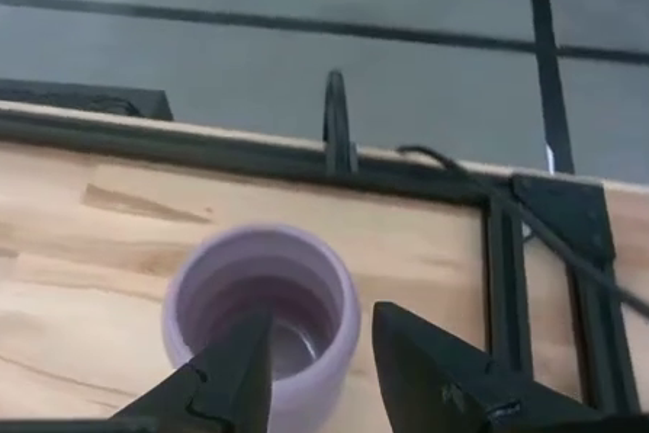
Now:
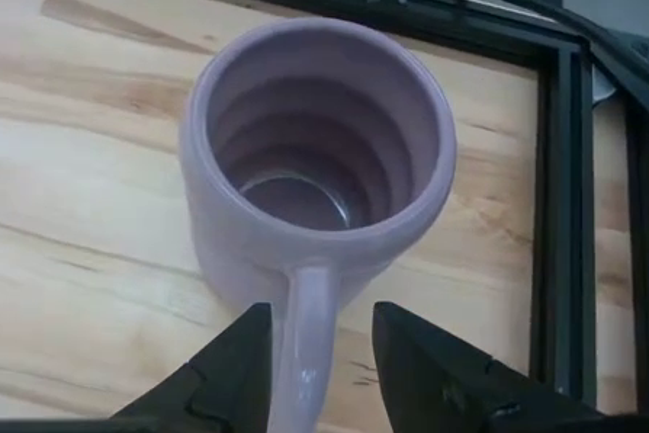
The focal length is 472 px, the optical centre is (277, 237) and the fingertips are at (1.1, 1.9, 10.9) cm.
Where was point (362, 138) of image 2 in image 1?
[311, 294]
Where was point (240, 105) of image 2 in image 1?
[211, 280]
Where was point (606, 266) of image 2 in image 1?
[555, 377]
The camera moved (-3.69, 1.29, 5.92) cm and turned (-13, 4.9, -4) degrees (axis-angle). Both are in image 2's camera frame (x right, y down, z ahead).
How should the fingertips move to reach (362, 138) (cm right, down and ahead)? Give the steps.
Same point in image 1: (311, 294)
Lens distortion: small
With the camera's turn undone = (311, 294) rotated by (13, -4.9, 4) degrees = (270, 187)
Disparity in x = 270 - 362 = -92 px
Pixels from centre = 270 - 277 = -7 px
Depth = (focal length * move right - pixels from centre * move ahead) / disparity = (472 * (-3.69) - (-7) * 5.92) / (-92) = (-1741.68 - (-41.44)) / (-92) = -1700.24 / (-92) = 18.5 cm
Right of the camera = (x - centre x) * depth / focal length = (362 - 277) * 18.5 / 472 = 3.3 cm
Down from the camera = (y - centre y) * depth / focal length = (138 - 237) * 18.5 / 472 = -3.9 cm
Offset = (right, down, depth) - fingertips = (3.3, -3.9, 18.5) - (1.1, 1.9, 10.9) = (2.2, -5.8, 7.6) cm
Between the fingers? no
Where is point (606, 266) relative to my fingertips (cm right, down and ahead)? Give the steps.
Same point in image 1: (555, 377)
Lens distortion: small
With the camera's turn undone = (555, 377) rotated by (13, -4.9, 4) degrees = (487, 278)
Disparity in x = 487 - 606 = -119 px
Pixels from centre = 487 - 277 = 210 px
Depth = (focal length * move right - pixels from centre * move ahead) / disparity = (472 * (-3.69) - 210 * 5.92) / (-119) = (-1741.68 - 1243.2) / (-119) = -2984.88 / (-119) = 25.1 cm
Right of the camera ≈ 17.7 cm
Down from the camera ≈ 1.5 cm
Offset = (right, down, depth) - fingertips = (17.7, 1.5, 25.1) - (1.1, 1.9, 10.9) = (16.6, -0.4, 14.2) cm
Between the fingers? no
